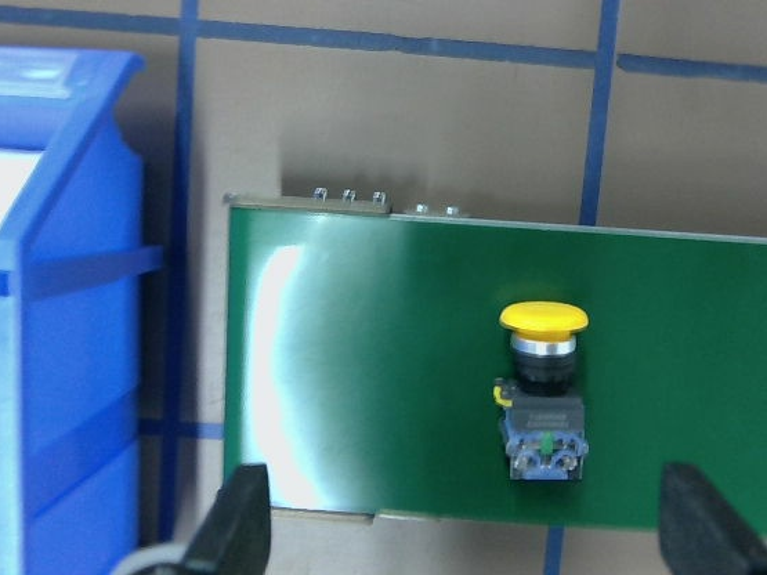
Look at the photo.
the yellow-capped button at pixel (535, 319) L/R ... Right.
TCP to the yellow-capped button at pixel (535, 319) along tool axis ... 14.4 centimetres.
